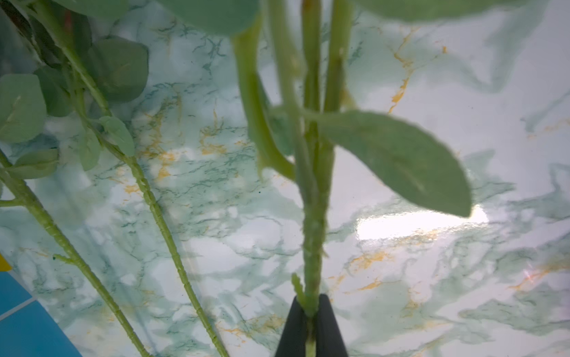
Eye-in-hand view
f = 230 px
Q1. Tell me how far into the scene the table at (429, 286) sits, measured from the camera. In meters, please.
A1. 0.160

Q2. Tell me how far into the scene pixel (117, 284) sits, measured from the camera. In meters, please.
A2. 0.219

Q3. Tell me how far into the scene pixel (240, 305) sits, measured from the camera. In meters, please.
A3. 0.201

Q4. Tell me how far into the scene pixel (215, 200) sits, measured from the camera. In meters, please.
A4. 0.166

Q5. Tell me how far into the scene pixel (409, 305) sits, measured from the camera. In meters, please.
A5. 0.170

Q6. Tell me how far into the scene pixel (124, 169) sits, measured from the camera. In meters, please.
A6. 0.171

